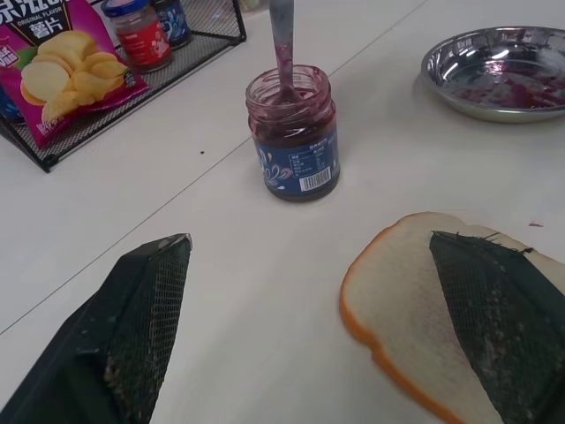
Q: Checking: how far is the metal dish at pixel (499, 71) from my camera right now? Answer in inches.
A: 12.3in.
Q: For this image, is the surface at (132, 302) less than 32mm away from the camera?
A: No.
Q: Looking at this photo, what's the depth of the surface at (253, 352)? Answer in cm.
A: 19.4cm.
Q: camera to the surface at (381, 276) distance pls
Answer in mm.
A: 193mm.
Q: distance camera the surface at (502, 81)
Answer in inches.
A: 11.9in.
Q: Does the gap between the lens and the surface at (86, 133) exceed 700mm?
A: No.
